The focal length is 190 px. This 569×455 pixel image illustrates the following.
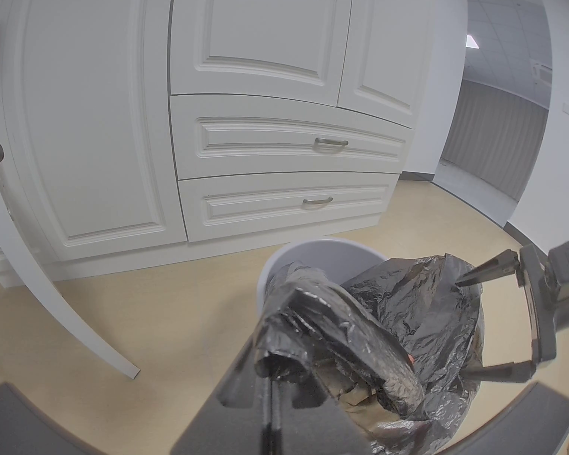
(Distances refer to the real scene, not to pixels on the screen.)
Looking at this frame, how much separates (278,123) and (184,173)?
9.58 inches

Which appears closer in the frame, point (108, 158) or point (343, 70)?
point (108, 158)

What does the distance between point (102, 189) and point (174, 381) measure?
0.44 meters

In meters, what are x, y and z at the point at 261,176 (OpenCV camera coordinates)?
(-0.057, -0.131, 0.482)

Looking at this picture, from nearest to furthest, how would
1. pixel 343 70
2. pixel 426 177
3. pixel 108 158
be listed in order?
pixel 108 158 < pixel 343 70 < pixel 426 177

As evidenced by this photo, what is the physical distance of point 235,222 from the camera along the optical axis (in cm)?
52.8

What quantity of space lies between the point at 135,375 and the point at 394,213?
4.099ft

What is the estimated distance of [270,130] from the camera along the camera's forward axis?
0.42m

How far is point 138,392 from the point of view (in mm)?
232

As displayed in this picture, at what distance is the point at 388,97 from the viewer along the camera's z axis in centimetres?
49.5

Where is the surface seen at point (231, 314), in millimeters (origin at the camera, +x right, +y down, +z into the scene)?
(-126, 209, 424)

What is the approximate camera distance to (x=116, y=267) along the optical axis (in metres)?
0.44

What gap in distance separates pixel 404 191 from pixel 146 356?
1.72 metres

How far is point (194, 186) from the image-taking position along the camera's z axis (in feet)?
1.38

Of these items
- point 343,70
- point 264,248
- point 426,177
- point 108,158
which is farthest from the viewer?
point 426,177

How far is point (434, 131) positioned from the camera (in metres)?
1.50

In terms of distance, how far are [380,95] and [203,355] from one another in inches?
32.16

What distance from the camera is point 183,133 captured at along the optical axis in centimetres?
34.5

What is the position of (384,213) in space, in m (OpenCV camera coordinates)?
(0.544, -0.078, 0.990)

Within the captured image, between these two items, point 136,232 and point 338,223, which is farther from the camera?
point 338,223

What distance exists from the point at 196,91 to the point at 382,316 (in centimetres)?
49.4

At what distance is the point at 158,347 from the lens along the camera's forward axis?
319 mm

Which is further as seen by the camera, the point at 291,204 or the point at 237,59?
the point at 291,204
